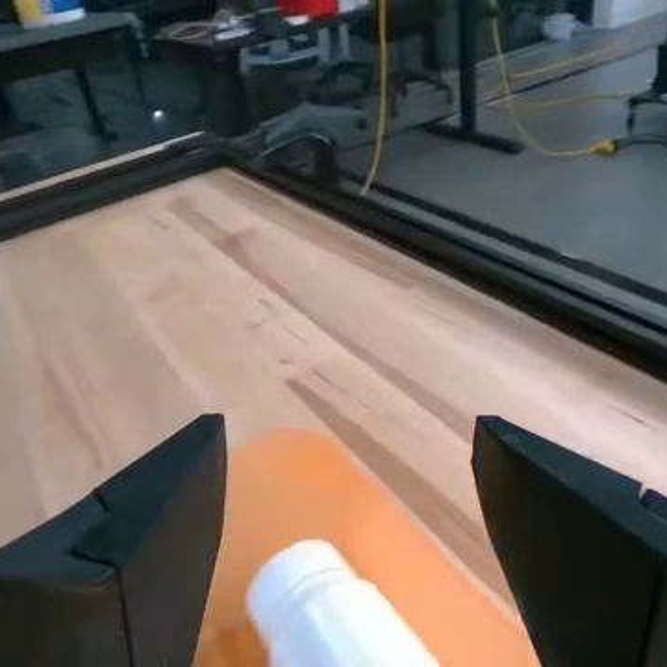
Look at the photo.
Q: Is the gripper pointing at the bottle at pixel <325, 619> tightly enough, meaning within 3.2 cm?
A. No
B. Yes
A: A
Q: How far must the jaws travel forward to reach the level of the bottle at pixel <325, 619>?
A. 3.3 cm
B. 1.7 cm
A: A
